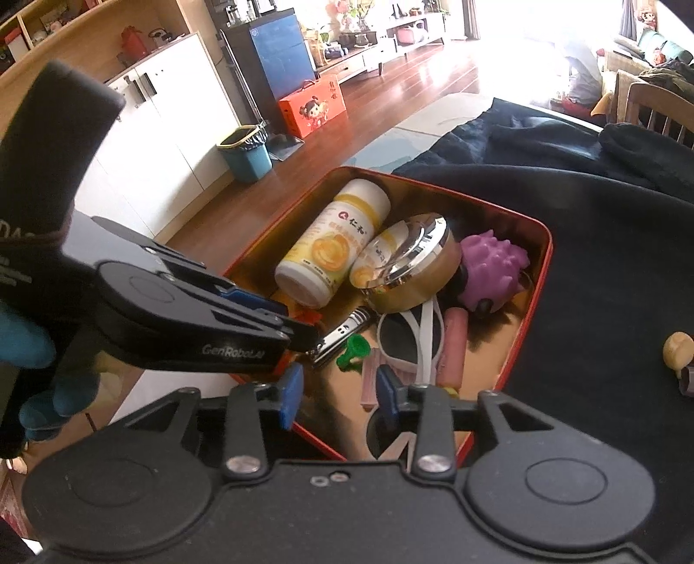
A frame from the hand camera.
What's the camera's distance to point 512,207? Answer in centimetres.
25.4 cm
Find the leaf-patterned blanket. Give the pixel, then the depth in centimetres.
not found
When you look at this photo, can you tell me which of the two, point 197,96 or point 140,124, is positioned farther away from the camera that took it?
point 197,96
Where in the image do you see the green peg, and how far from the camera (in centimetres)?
354,352, 21.0 cm
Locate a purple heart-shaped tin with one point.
not in frame
